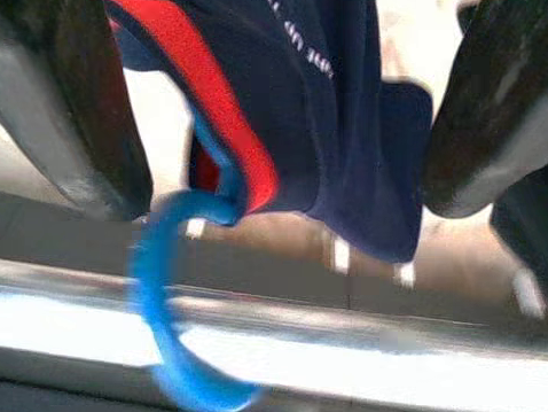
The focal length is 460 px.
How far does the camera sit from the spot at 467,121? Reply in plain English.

Close to 7.9 cm.

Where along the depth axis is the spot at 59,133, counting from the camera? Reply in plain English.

Somewhere near 6.6 cm.

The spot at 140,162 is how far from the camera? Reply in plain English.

9.9 cm or so.

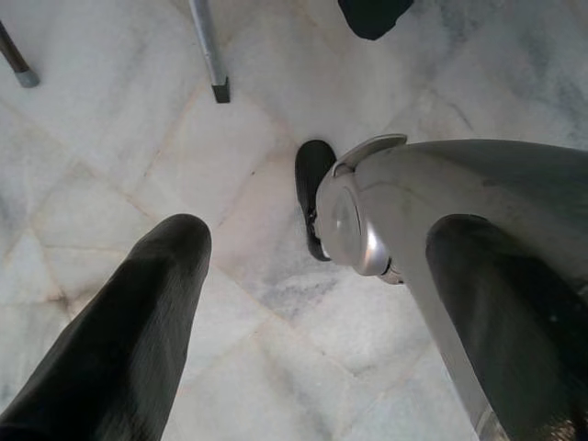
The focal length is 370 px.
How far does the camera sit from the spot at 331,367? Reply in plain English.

Close to 63.9 cm.

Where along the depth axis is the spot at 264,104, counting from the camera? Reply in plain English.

Somewhere near 57.6 cm.

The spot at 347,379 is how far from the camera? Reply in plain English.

64.3 cm or so.

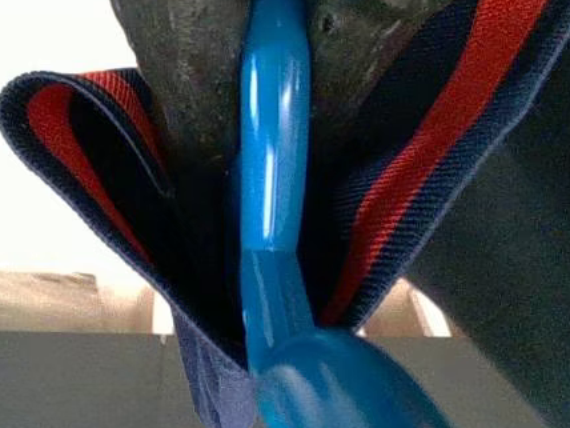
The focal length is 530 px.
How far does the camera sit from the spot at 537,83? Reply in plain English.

Close to 8.7 cm.

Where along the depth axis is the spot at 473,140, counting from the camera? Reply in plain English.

Somewhere near 8.5 cm.

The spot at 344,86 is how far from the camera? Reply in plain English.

6.8 cm or so.

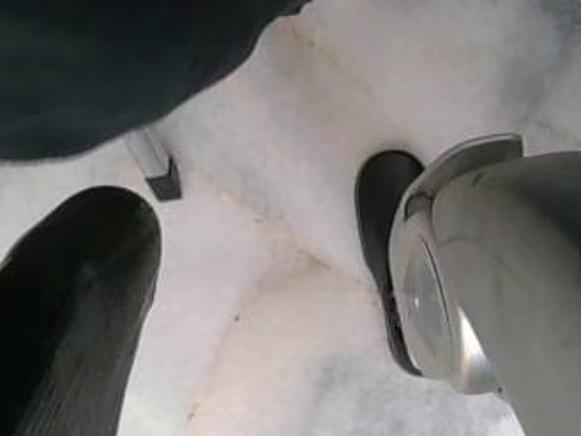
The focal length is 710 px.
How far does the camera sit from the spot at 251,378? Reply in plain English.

Close to 62.7 cm.

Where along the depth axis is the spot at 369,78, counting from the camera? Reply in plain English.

Somewhere near 59.5 cm.

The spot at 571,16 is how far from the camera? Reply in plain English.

58.1 cm or so.

